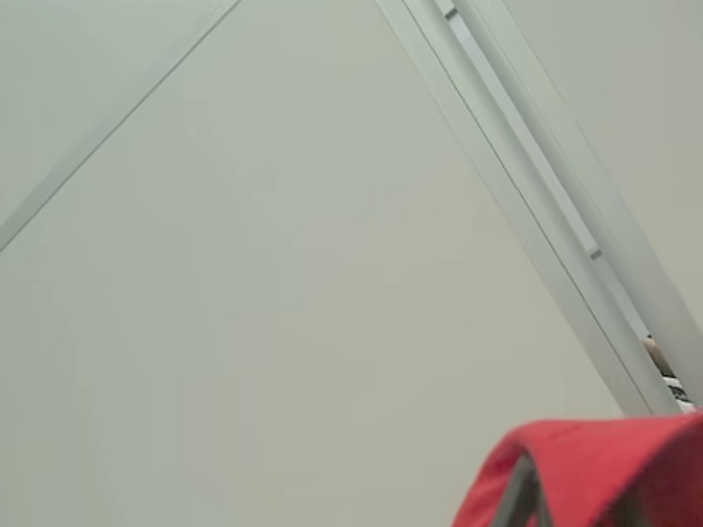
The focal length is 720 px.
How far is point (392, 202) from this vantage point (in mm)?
513

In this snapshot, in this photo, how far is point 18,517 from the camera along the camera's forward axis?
0.714 metres

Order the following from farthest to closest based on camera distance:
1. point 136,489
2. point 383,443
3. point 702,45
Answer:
point 136,489
point 383,443
point 702,45

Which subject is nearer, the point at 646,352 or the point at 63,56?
the point at 646,352

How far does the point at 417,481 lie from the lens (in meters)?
0.524

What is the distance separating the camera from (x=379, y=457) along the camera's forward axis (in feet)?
1.769

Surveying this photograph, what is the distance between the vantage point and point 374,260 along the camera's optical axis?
20.62 inches

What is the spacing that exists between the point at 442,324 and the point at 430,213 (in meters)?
0.076

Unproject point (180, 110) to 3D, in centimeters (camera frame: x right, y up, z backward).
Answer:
(-11.7, 10.8, -59.2)

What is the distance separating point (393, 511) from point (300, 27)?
1.136 feet

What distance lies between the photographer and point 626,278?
43.7cm

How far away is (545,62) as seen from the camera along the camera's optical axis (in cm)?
46.2

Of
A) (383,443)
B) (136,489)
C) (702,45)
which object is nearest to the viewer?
(702,45)

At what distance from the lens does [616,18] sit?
0.438m

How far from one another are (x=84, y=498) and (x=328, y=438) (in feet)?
0.797

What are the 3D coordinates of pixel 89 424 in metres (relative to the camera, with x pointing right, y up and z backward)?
(-0.208, -0.135, -0.663)

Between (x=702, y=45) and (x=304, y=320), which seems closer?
(x=702, y=45)

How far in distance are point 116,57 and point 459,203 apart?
0.954 ft

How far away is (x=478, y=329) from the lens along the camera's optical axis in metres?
0.492

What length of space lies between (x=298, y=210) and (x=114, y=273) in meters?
0.170

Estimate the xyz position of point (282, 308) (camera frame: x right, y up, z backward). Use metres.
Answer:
(-0.048, -0.035, -0.564)

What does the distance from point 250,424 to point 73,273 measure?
0.616ft

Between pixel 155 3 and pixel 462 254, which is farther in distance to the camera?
pixel 155 3
